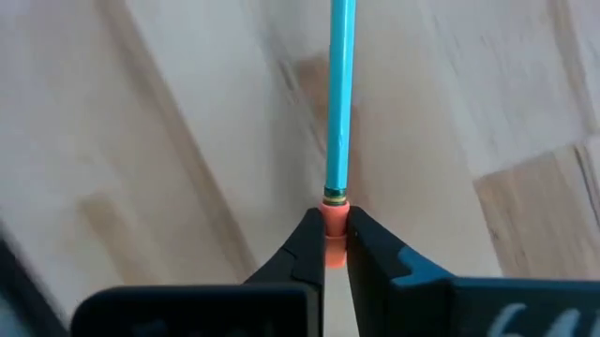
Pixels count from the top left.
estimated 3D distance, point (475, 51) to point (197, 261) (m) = 0.132
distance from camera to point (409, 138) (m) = 0.109
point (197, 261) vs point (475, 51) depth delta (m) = 0.027
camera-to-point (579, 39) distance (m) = 0.098
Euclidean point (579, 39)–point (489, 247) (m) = 0.078
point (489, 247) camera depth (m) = 0.119
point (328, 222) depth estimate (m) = 0.098
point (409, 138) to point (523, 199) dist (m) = 0.050
